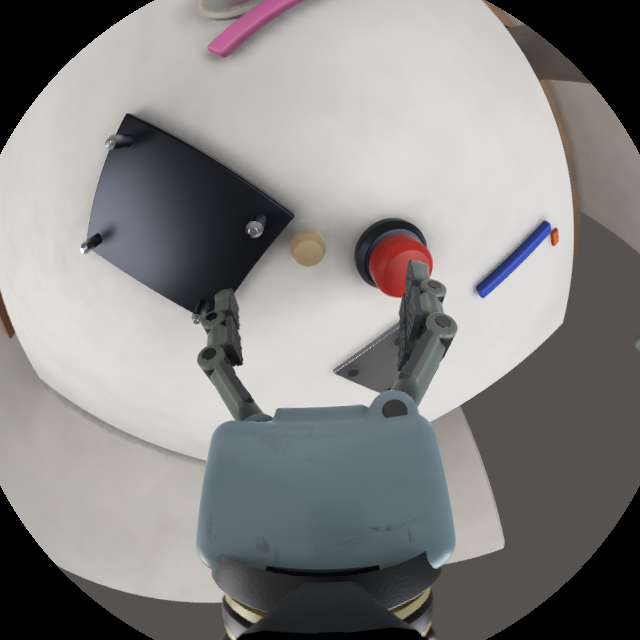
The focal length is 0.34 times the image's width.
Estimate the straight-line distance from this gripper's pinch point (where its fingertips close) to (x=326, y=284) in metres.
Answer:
0.07

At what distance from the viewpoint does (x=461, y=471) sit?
2.353ft

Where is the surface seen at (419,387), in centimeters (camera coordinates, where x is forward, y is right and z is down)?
(6.6, 3.4, 2.3)

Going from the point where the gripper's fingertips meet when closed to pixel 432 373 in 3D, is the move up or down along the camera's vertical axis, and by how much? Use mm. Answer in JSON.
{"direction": "down", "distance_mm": 39}

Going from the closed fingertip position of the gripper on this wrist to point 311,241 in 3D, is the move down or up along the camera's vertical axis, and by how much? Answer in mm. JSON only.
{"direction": "up", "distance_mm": 34}

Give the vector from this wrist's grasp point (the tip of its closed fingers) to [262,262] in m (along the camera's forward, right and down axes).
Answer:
(0.040, -0.051, -0.033)

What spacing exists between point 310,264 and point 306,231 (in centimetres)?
2.4

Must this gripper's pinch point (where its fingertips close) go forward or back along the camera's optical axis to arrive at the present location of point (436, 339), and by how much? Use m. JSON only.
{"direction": "back", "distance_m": 0.067}

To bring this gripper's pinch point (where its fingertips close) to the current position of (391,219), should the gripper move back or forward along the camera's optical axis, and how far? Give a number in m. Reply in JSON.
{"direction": "forward", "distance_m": 0.019}

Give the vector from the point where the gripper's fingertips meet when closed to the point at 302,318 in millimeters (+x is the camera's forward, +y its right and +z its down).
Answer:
(89, -18, 17)

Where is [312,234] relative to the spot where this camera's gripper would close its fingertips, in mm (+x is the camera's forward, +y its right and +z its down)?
(-3, -5, -40)

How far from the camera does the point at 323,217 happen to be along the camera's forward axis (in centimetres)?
16.4

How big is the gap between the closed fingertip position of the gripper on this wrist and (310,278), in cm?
6.1

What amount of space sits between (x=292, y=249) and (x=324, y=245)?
23 mm

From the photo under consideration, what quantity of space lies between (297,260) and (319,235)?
0.079 feet

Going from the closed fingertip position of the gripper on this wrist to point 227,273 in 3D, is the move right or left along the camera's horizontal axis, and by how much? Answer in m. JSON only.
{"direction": "left", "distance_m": 0.080}

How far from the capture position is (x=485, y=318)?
0.27 meters

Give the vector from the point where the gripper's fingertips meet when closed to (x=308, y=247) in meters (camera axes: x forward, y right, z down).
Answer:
(-0.003, -0.007, -0.030)

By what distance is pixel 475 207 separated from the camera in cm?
15.8

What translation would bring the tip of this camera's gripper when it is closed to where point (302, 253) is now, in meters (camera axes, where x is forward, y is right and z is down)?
(-0.001, -0.012, -0.027)
